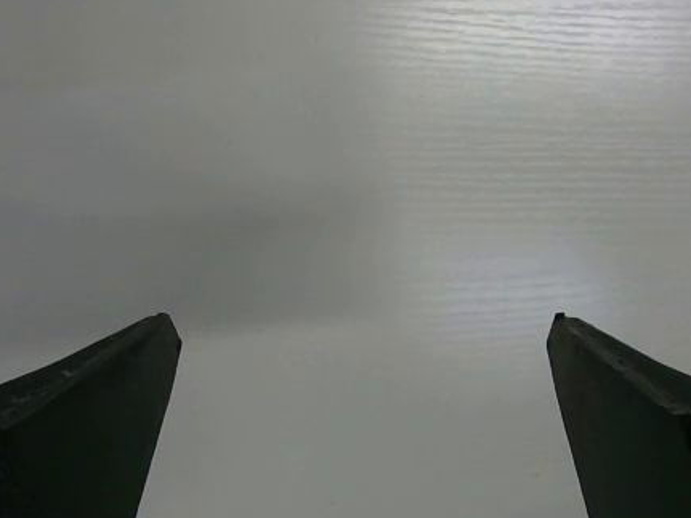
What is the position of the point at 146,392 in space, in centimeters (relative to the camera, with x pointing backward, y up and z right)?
(-13.7, -2.8, -4.2)

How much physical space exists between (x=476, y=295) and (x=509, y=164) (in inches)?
2.29

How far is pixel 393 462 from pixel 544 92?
0.588 ft

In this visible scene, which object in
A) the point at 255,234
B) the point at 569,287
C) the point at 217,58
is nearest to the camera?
the point at 217,58

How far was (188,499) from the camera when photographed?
293 millimetres

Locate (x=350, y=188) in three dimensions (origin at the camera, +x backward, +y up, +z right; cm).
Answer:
(-24.6, 2.8, 0.2)

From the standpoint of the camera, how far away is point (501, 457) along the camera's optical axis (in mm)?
301

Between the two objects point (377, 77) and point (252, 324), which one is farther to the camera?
point (252, 324)

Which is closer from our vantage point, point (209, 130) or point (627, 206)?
point (209, 130)

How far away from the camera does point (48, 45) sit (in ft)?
0.72

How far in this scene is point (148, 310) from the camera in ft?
0.84

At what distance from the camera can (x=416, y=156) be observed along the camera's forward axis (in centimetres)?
24.3

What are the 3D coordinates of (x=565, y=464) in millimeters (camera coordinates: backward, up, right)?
(-306, -102, 109)

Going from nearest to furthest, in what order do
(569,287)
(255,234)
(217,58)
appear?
(217,58)
(255,234)
(569,287)

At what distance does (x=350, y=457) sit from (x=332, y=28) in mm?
188

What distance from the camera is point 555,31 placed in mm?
230

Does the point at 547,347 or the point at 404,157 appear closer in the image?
the point at 404,157

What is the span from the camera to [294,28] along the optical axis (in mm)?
223

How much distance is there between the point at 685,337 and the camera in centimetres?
28.5

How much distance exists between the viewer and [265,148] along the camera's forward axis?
0.24 meters

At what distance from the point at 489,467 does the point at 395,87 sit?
18.7 cm

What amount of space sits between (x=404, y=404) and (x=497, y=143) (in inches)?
4.86

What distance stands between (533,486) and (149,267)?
0.21 meters
